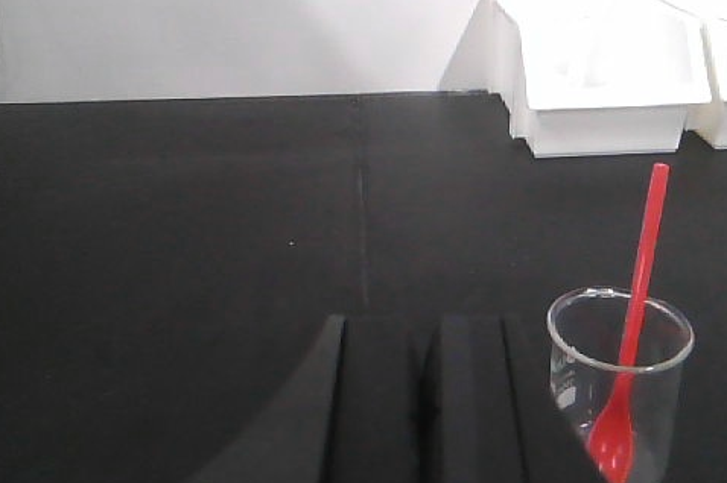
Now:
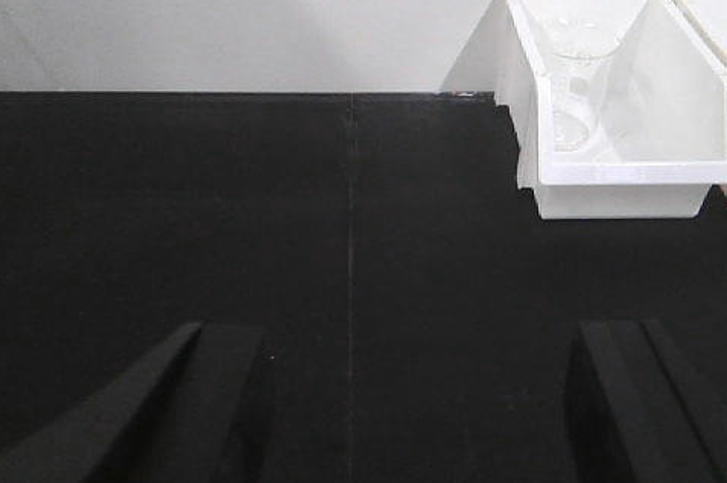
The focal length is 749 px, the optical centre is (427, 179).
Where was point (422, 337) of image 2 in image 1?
[428, 228]
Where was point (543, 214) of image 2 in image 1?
[536, 153]
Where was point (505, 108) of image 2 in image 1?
[497, 95]
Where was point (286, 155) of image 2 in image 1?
[298, 130]
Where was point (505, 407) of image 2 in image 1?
[509, 266]
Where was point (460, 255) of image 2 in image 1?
[461, 181]
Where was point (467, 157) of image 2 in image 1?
[464, 125]
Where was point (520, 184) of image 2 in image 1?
[514, 135]
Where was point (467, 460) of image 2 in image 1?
[475, 297]
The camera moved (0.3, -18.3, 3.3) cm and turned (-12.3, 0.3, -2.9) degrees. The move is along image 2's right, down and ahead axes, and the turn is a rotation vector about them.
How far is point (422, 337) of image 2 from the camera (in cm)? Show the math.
In image 1: (428, 228)
Lens distortion: small
Corrected for the turn = (428, 228) rotated by (12.3, -0.3, 2.9) degrees = (426, 66)
Disparity in y = 66 - 337 = -271 px
Pixels from centre = 66 - 179 = -113 px
Depth = (focal length · move down - pixels from centre · move ahead) / disparity = (749 · (-18.3) - (-113) · 3.3) / (-271) = (-13706.7 - (-372.9)) / (-271) = -13333.8 / (-271) = 49.2 cm
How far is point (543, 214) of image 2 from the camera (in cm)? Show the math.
In image 1: (536, 153)
Lens distortion: small
Corrected for the turn = (536, 153) rotated by (12.3, -0.3, 2.9) degrees = (541, -6)
Disparity in y = -6 - 214 = -220 px
Pixels from centre = -6 - 179 = -185 px
Depth = (focal length · move down - pixels from centre · move ahead) / disparity = (749 · (-18.3) - (-185) · 3.3) / (-220) = (-13706.7 - (-610.5)) / (-220) = -13096.2 / (-220) = 59.5 cm
